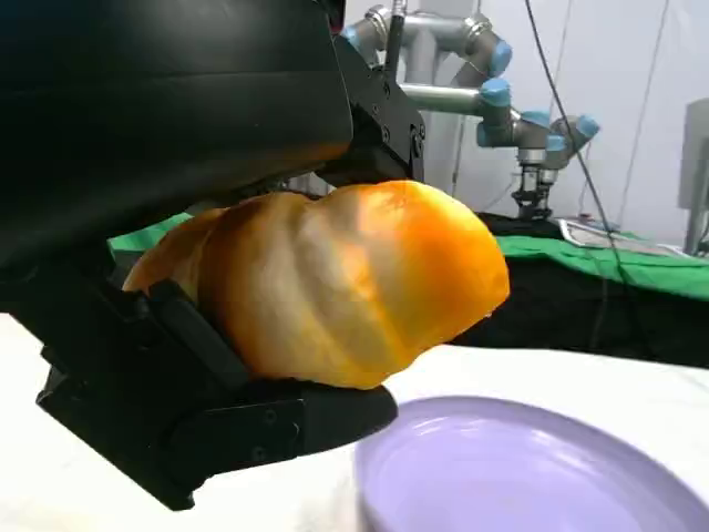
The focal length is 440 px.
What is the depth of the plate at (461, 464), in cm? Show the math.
Physical span ~ 18.8 cm
Edge pixels: (356, 464), (658, 464)
Span in the image = 658 - 356 = 302 px
Depth = focal length * physical span / span in the image = 440 * 18.8 / 302 = 27.4 cm
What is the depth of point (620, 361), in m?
0.536
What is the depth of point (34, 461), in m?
0.262
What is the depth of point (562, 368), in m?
0.498
